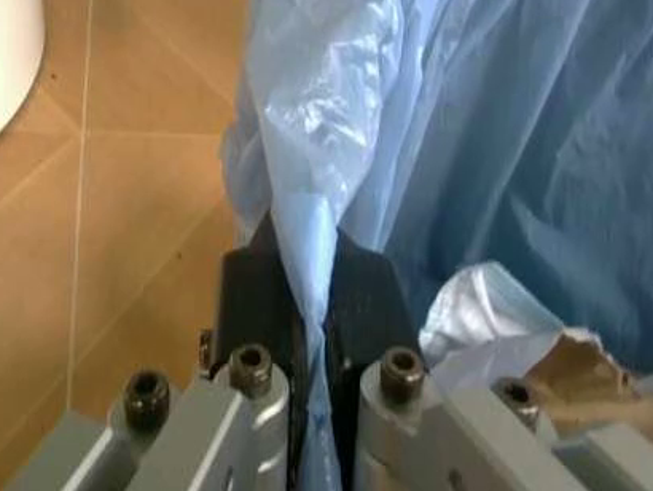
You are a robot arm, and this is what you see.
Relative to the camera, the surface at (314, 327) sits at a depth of 0.10 metres.
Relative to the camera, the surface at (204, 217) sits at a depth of 0.50 metres.
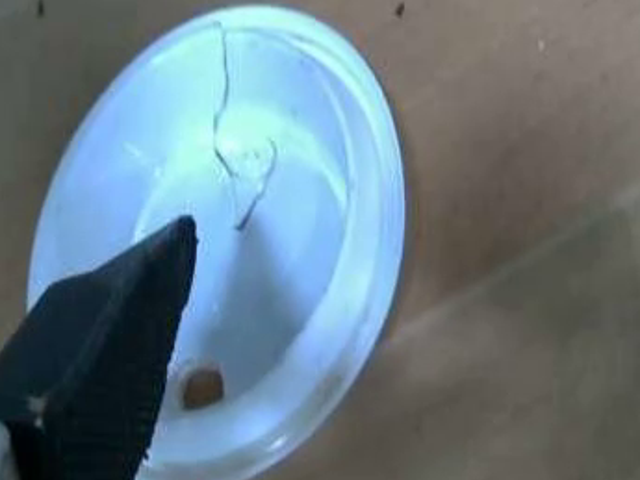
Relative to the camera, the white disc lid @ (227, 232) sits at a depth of 0.16 metres.
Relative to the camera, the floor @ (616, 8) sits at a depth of 0.14 metres.
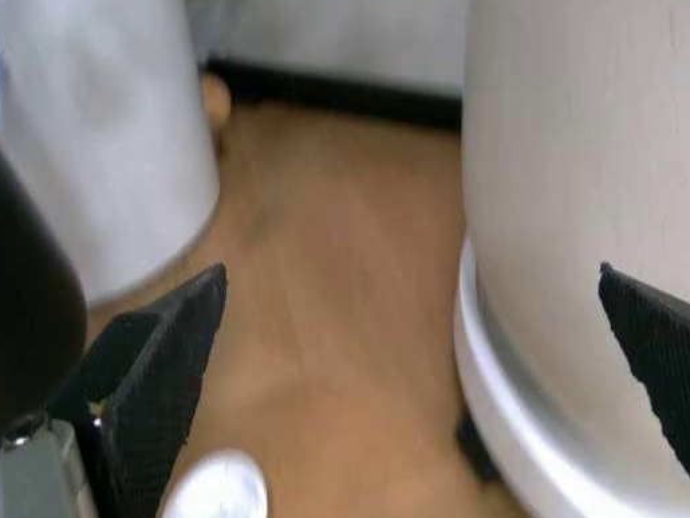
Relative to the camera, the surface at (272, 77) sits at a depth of 0.89 metres.
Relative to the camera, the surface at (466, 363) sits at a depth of 0.35 metres.
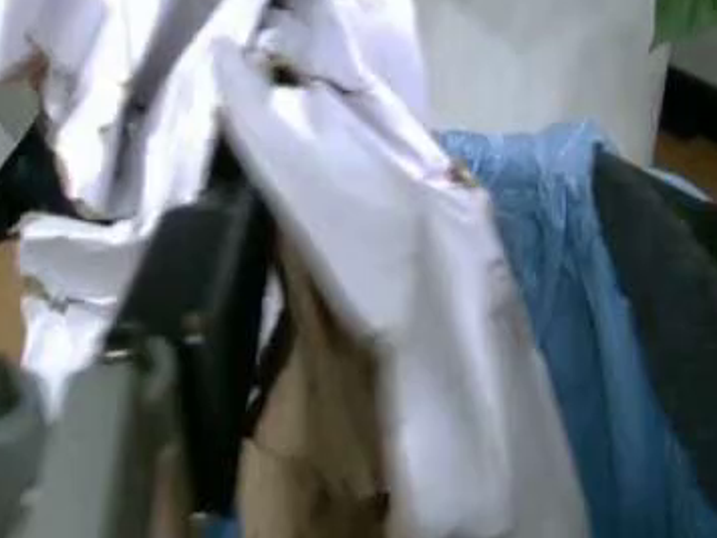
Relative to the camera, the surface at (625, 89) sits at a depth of 0.59 metres.
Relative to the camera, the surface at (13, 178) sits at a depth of 0.18 metres.
